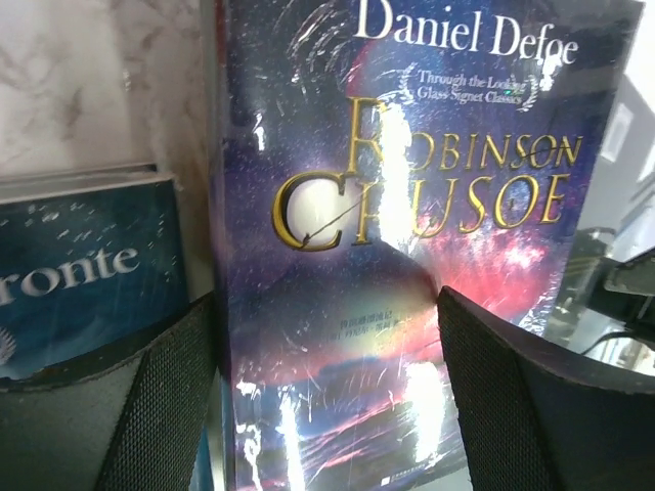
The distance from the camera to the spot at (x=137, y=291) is 4.6 inches.
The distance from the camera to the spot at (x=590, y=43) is 5.4 inches.
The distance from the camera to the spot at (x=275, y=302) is 4.8 inches.
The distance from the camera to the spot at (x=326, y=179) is 4.5 inches.
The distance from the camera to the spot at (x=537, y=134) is 5.6 inches.
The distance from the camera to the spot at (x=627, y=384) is 2.5 inches.
